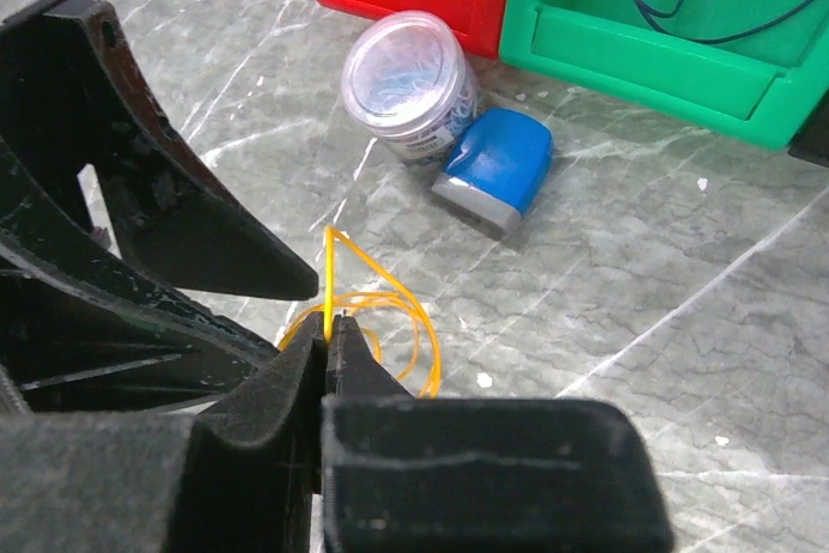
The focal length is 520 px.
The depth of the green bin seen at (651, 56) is 8.0 inches.
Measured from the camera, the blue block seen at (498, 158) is 9.7 inches away.
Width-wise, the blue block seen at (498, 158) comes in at 1.8 inches.
